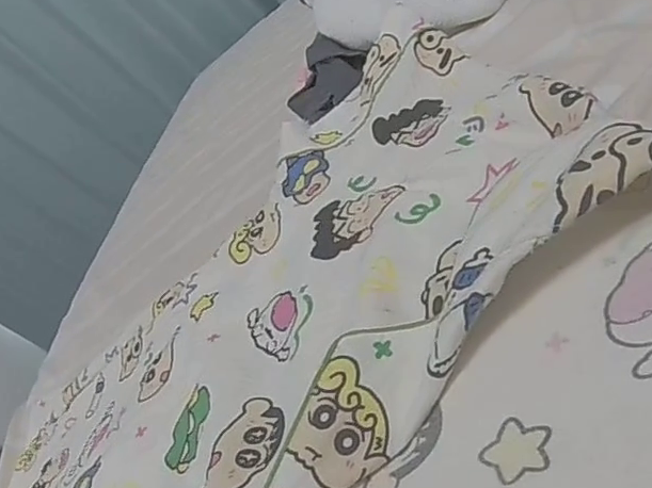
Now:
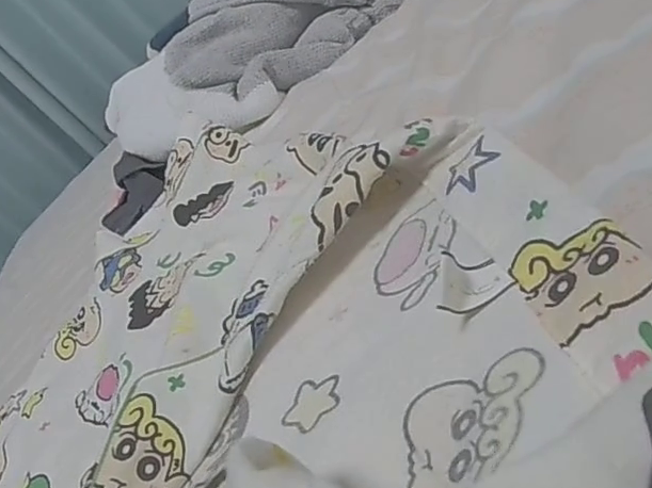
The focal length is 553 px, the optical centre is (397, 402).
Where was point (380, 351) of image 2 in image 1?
[601, 419]
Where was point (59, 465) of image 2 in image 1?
[227, 386]
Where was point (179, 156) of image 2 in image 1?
[383, 53]
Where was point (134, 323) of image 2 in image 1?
[319, 250]
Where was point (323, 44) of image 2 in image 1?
out of view
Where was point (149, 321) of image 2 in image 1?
[336, 252]
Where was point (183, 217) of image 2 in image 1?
[382, 133]
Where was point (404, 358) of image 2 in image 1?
[628, 443]
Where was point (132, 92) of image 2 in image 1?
out of view
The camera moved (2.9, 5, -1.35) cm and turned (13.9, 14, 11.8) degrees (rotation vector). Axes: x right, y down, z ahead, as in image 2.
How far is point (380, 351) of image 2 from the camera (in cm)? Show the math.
Match in image 1: (601, 419)
Lens distortion: too large to triangulate
Depth ~ 17.0 cm
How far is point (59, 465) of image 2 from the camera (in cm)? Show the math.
Match in image 1: (227, 386)
Lens distortion: too large to triangulate
Depth ~ 26.1 cm
